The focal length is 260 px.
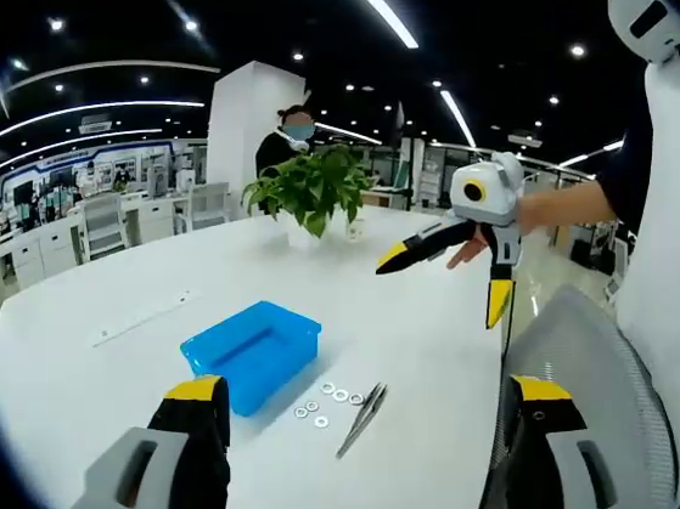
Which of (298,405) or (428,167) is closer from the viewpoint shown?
(298,405)

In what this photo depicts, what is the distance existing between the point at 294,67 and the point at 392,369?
418.5 cm

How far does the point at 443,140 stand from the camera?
16.972 ft

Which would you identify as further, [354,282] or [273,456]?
[354,282]

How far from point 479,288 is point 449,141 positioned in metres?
5.79

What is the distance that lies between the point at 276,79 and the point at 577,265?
6194 millimetres

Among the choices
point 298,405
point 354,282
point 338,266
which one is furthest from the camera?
point 338,266

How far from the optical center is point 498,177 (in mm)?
224

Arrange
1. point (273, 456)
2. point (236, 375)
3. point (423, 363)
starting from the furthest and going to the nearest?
1. point (423, 363)
2. point (236, 375)
3. point (273, 456)

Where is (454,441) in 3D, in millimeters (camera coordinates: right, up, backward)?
(119, -204, -203)

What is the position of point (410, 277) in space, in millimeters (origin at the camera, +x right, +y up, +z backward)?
(184, -60, -653)

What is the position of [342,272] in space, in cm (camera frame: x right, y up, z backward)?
(0.6, -4.7, -66.1)

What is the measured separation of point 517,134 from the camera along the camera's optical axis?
4.14 meters

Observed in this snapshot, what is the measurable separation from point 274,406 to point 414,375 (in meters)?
0.19

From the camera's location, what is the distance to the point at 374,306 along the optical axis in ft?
1.64

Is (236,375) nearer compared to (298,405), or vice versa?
(298,405)

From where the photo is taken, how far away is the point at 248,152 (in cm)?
298.1

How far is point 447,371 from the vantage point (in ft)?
1.04

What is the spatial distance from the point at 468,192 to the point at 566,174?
6464 millimetres

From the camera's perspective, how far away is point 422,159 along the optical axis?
17.347ft

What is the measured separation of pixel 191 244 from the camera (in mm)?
848

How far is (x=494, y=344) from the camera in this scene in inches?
14.55

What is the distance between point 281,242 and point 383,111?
4889 millimetres
